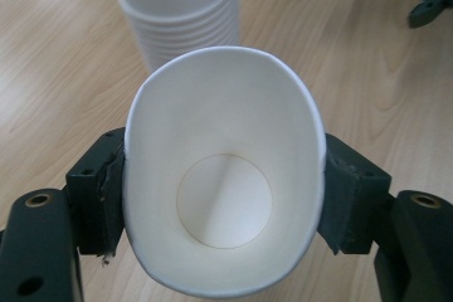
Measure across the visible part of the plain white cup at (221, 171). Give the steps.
Physical size: about 6.5 cm
Edge pixels: (125, 169), (322, 175)
Apparent size = sqrt((322 - 125)^2 + (175 - 169)^2) = 197 px
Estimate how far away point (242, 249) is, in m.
0.109
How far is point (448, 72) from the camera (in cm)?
22.5
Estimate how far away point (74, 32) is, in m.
0.306
